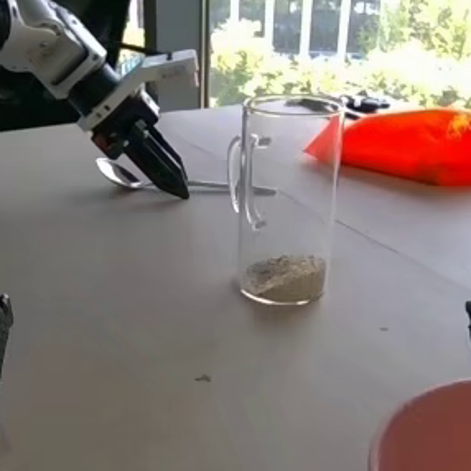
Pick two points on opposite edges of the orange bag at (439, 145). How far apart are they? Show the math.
Actual size ≈ 7.9 cm
Edges: (439, 109), (439, 185)
Apparent size = 185 − 109 = 76 px
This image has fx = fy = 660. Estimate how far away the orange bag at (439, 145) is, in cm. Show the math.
Distance from the camera = focal length × actual size ÷ apparent size = 660 × 7.9 ÷ 76 = 68.6 cm
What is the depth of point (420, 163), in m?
0.640
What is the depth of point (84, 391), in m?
0.353
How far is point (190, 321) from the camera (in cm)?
41.8
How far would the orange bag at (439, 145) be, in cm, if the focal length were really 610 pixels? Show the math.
Distance from the camera = focal length × actual size ÷ apparent size = 610 × 7.9 ÷ 76 = 63.4 cm
